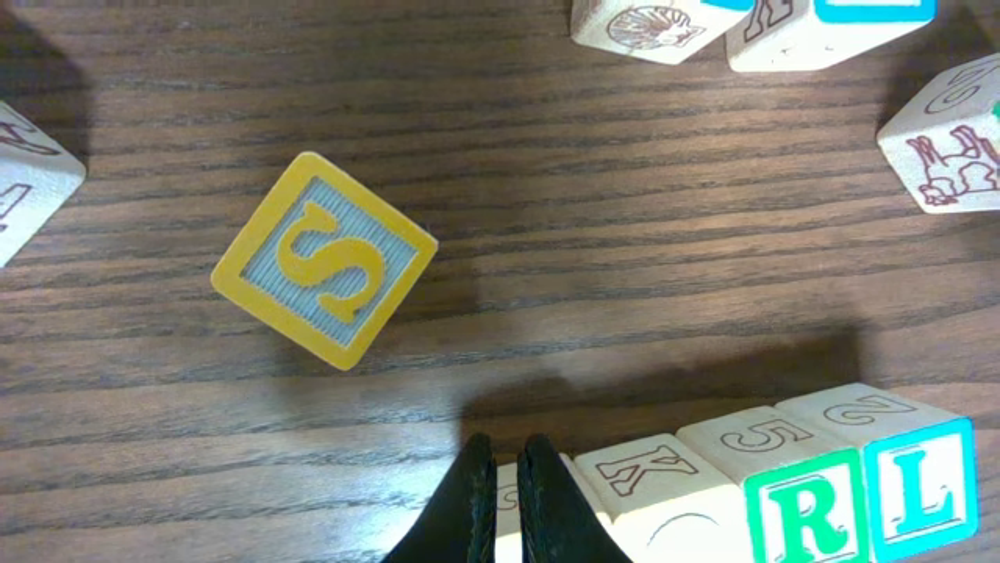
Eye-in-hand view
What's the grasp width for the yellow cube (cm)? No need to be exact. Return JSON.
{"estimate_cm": 3}

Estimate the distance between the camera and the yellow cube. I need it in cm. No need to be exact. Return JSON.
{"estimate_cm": 9}

